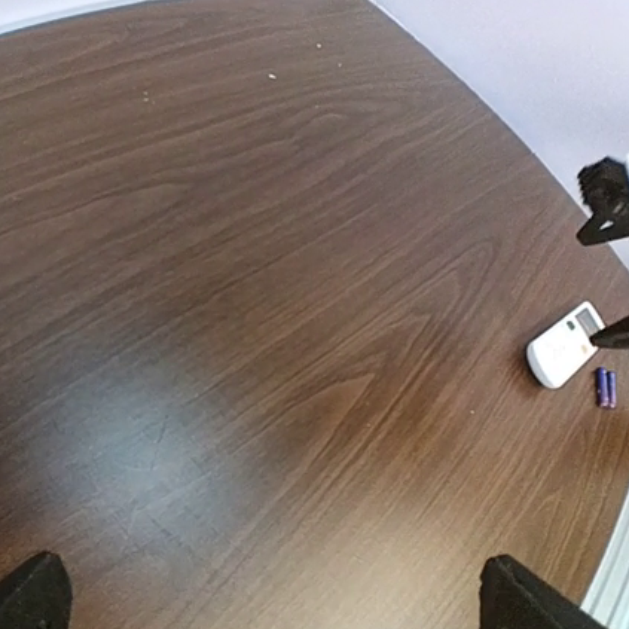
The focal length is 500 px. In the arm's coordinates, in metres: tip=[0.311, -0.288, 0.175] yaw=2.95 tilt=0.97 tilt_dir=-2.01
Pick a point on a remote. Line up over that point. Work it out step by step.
Remote: pixel (561, 351)
Spot straight below the gripper: (162, 582)
Gap right in the image ≈ 0.322 m
Gap up in the image ≈ 0.174 m
Image right, in the arm's axes = (cos(yaw), sin(yaw)) = (cos(2.95), sin(2.95)) = (-0.982, 0.190)
Image up, in the arm's axes = (-sin(yaw), cos(yaw)) = (-0.190, -0.982)
Move = gap right × image right + gap up × image up = 0.322 × (-0.982, 0.190) + 0.174 × (-0.190, -0.982) = (-0.349, -0.110) m
New position = tip + move = (0.311, -0.288) + (-0.349, -0.110) = (-0.038, -0.398) m
Distance to move = √((-0.349)² + (-0.110)²) = 0.366 m
Lined up already (within 0.02 m)? 0.366 ≥ 0.02, so no
